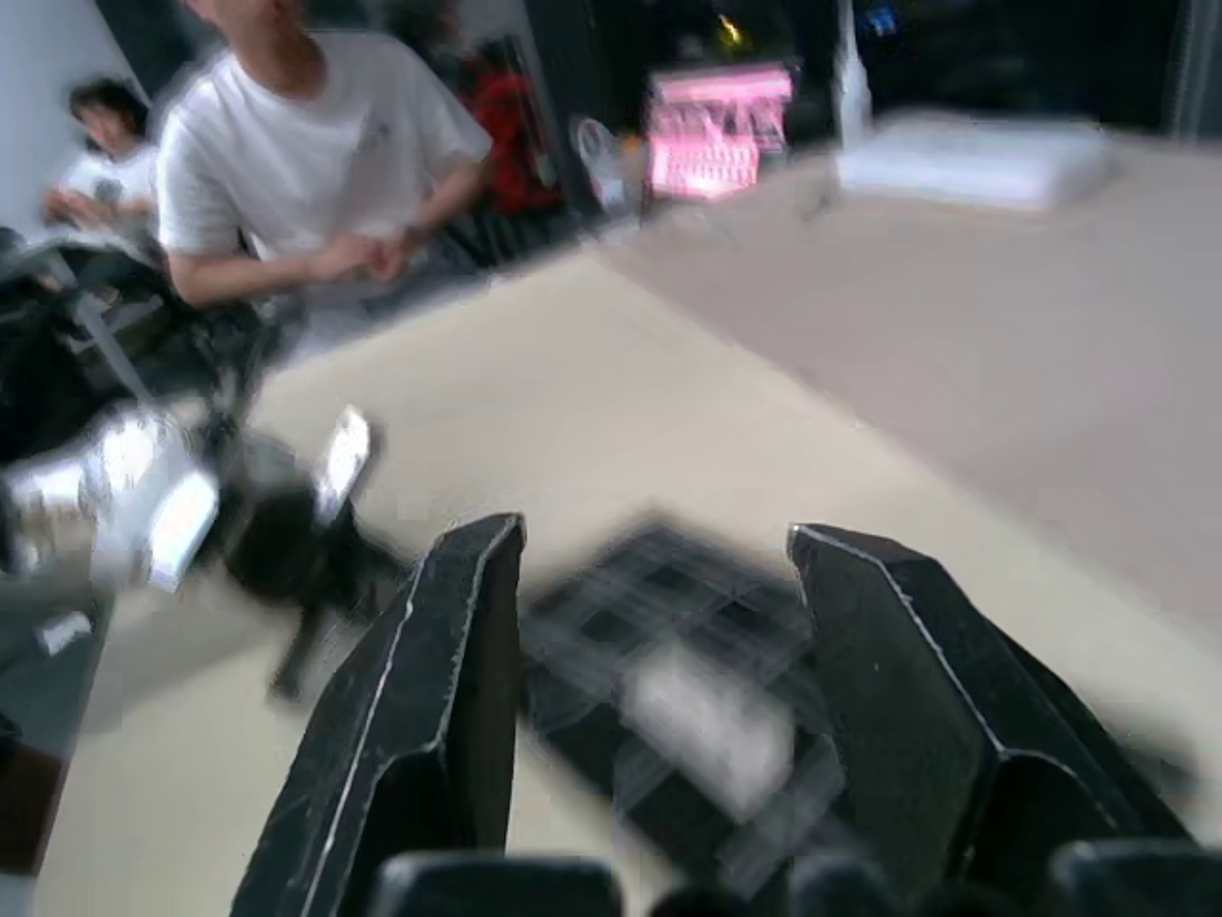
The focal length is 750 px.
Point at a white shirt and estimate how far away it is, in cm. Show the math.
Position in the image: (281, 170)
Edge pixels: (159, 176), (465, 111)
Span in pixels = sqrt((465 - 159)^2 + (176 - 111)^2) = 313 px
Physical span ≈ 40.5 cm
Distance = focal length * physical span / span in pixels = 750 * 40.5 / 313 = 97.0 cm
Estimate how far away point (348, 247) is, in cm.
101.0
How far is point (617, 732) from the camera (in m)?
0.250
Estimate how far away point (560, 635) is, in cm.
29.4
